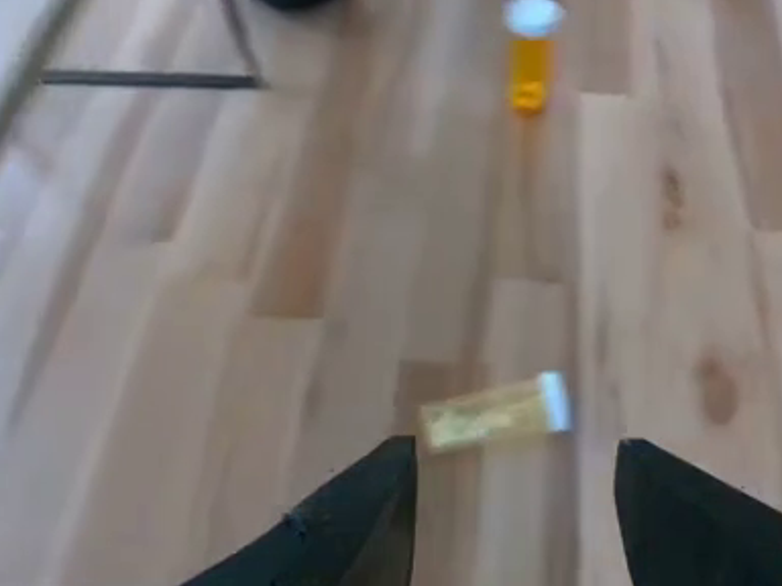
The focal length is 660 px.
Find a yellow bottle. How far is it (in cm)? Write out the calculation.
Pixel: (495, 414)
Endpoints: (488, 389), (501, 440)
Size in pixels = √((501 - 488)² + (440 - 389)²) = 53 px
Physical size ≈ 2.6 cm
Depth = focal length × physical size / size in pixels = 660 × 2.6 / 53 = 32.4 cm
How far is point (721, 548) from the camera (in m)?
0.072
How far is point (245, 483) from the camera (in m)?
0.302
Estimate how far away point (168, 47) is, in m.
0.448
